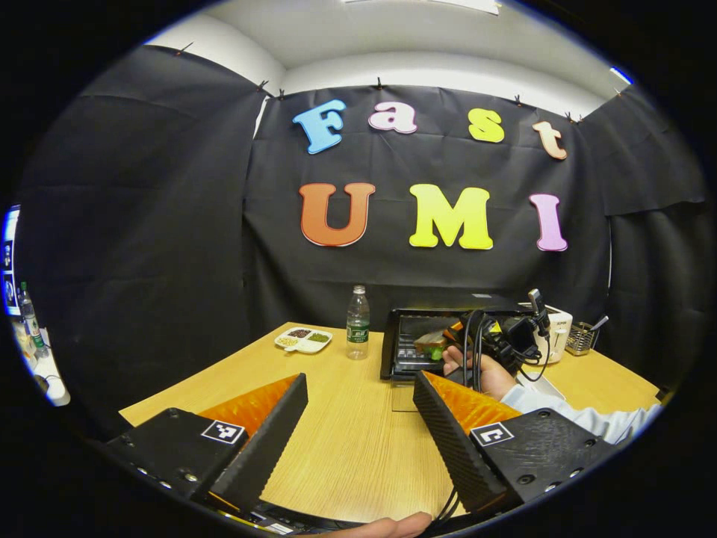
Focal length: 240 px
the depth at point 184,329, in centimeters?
approximately 65.9 cm
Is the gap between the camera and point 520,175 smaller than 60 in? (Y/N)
Y
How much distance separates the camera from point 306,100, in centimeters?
approximately 92.2 cm
